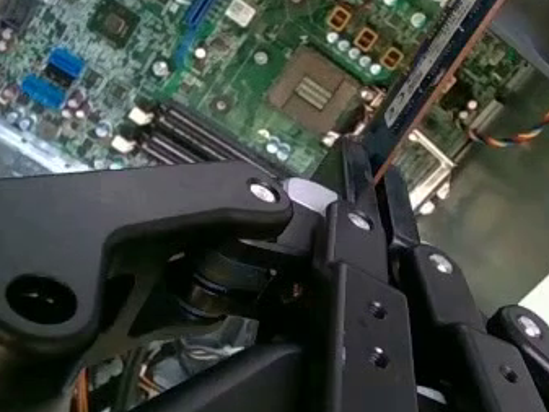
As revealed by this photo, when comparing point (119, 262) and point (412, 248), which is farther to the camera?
point (412, 248)

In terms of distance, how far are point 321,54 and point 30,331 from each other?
31.0cm

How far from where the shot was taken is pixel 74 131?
390 millimetres

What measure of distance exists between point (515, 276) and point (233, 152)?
182mm

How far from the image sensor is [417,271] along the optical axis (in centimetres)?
11.5

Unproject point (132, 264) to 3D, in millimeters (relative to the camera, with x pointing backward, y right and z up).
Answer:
(-91, -19, -8)

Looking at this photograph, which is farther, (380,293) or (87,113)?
(87,113)

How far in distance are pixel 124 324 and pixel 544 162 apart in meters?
0.254

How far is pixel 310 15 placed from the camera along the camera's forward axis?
0.348 meters

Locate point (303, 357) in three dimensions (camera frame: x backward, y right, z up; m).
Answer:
(-0.086, 0.004, -0.020)

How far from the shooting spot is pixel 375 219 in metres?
0.123

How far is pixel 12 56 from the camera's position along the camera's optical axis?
37.0 cm

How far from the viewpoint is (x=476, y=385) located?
0.086 metres

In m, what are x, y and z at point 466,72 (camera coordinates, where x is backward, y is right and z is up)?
(-0.357, 0.109, 0.076)

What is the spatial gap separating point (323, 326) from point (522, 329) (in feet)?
0.141

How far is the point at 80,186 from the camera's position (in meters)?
0.089

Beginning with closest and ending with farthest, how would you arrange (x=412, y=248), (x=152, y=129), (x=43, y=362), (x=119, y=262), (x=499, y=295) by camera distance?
(x=43, y=362) → (x=119, y=262) → (x=412, y=248) → (x=499, y=295) → (x=152, y=129)

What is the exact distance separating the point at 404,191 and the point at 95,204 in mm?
78

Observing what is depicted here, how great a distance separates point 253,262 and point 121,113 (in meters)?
0.297

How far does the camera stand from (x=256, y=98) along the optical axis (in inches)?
14.66

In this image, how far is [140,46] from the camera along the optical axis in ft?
1.190

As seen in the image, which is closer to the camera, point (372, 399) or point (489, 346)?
point (372, 399)

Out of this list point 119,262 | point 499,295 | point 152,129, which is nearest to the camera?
point 119,262
